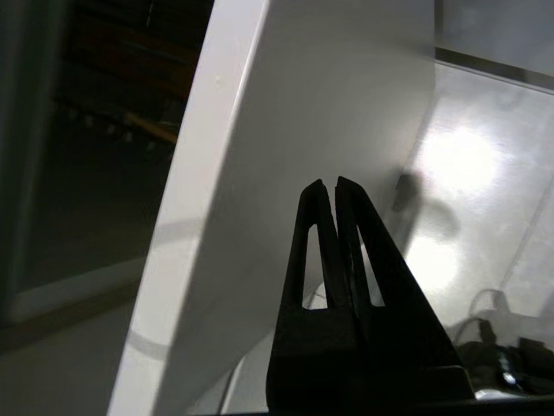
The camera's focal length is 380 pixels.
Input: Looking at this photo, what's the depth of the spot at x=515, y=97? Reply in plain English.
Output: The distance between the camera and the spot at x=515, y=97 comes out to 28.1 in.
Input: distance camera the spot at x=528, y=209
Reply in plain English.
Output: From the viewpoint of this photo, the spot at x=528, y=209 is 28.7 in away.
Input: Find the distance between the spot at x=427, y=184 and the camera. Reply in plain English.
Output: The spot at x=427, y=184 is at a depth of 31.8 in.
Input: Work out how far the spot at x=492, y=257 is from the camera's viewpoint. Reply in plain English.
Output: The scene depth at the spot at x=492, y=257 is 30.4 in.
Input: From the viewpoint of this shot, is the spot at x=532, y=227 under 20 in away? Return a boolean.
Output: False
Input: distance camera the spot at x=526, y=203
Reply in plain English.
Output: The range from the camera to the spot at x=526, y=203 is 28.7 in.
